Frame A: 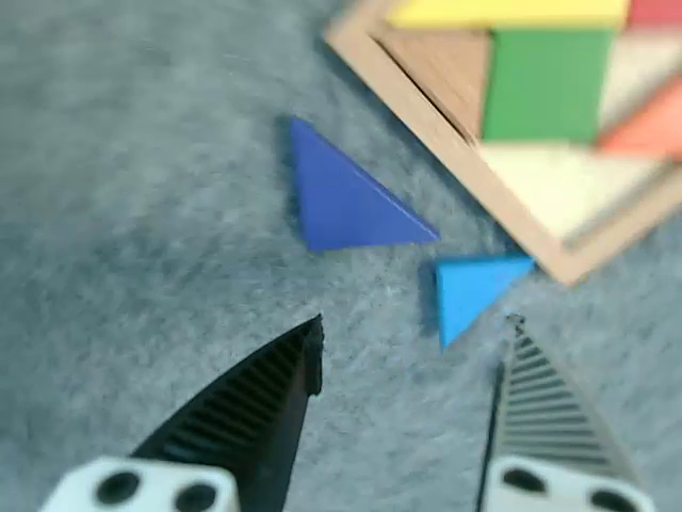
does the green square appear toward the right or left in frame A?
Right.
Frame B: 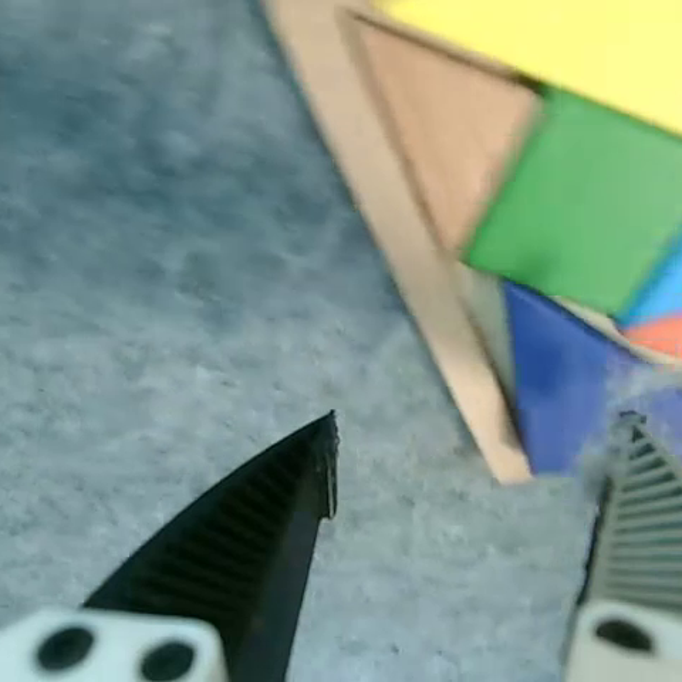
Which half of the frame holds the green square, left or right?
Right.
